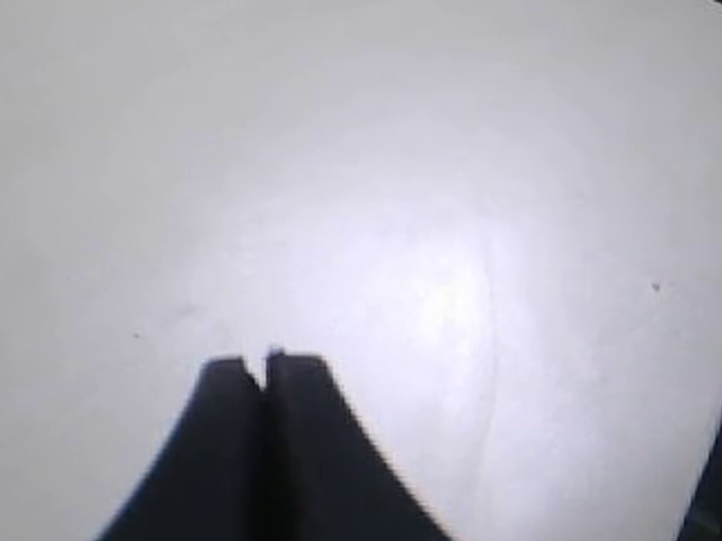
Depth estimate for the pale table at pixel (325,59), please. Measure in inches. about 22 in
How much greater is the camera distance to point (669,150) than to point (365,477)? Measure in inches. about 22 in
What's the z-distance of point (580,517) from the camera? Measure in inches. about 16 in
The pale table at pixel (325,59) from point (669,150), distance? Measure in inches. about 9 in
